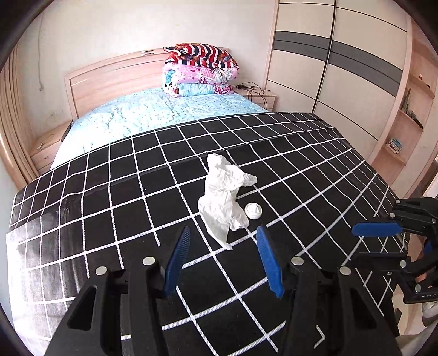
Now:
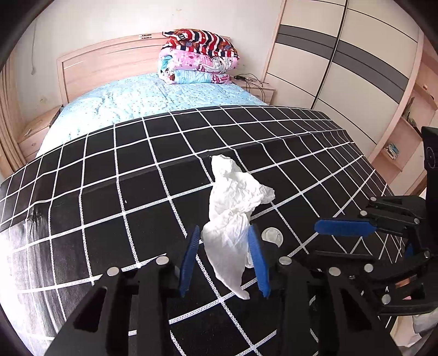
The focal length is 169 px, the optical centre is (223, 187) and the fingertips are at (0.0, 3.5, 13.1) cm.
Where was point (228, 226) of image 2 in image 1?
[216, 197]
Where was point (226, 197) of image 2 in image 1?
[217, 181]
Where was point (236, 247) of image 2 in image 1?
[222, 211]
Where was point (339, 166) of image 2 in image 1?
[323, 159]
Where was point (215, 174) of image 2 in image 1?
[209, 166]
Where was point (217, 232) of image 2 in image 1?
[208, 202]
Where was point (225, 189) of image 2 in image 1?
[216, 175]
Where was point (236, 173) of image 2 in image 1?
[225, 165]
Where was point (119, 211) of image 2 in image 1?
[140, 195]
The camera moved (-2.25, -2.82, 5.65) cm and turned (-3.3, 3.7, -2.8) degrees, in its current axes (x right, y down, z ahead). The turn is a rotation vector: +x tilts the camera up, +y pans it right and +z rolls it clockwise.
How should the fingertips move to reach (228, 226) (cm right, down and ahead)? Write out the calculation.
Match in image 1: (216, 197)
Lens distortion: small
Corrected for the turn = (216, 197) rotated by (3.3, -3.7, 2.8) degrees = (205, 187)
Disparity in y = 187 - 226 = -39 px
Pixels from centre = 187 - 187 = 0 px
Depth = (focal length * move down - pixels from centre * move ahead) / disparity = (169 * (-2.82) - 0 * 5.65) / (-39) = (-476.58 - 0) / (-39) = -476.58 / (-39) = 12.2 cm
Right of the camera = (x - centre x) * depth / focal length = (228 - 223) * 12.2 / 169 = 0.4 cm
Down from the camera = (y - centre y) * depth / focal length = (226 - 187) * 12.2 / 169 = 2.8 cm
From the fingertips = (right, down, depth) - fingertips = (0.4, 2.8, 12.2) - (0.0, 3.5, 13.1) = (0.4, -0.7, -0.9) cm
Between the fingers? yes
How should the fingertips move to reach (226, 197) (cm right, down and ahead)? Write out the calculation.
Match in image 1: (217, 181)
Lens distortion: small
Corrected for the turn = (217, 181) rotated by (3.3, -3.7, 2.8) degrees = (207, 171)
Disparity in y = 171 - 197 = -26 px
Pixels from centre = 171 - 187 = -16 px
Depth = (focal length * move down - pixels from centre * move ahead) / disparity = (169 * (-2.82) - (-16) * 5.65) / (-26) = (-476.58 - (-90.4)) / (-26) = -386.18 / (-26) = 14.9 cm
Right of the camera = (x - centre x) * depth / focal length = (226 - 223) * 14.9 / 169 = 0.3 cm
Down from the camera = (y - centre y) * depth / focal length = (197 - 187) * 14.9 / 169 = 0.9 cm
From the fingertips = (right, down, depth) - fingertips = (0.3, 0.9, 14.9) - (0.0, 3.5, 13.1) = (0.3, -2.6, 1.8) cm
Between the fingers? no
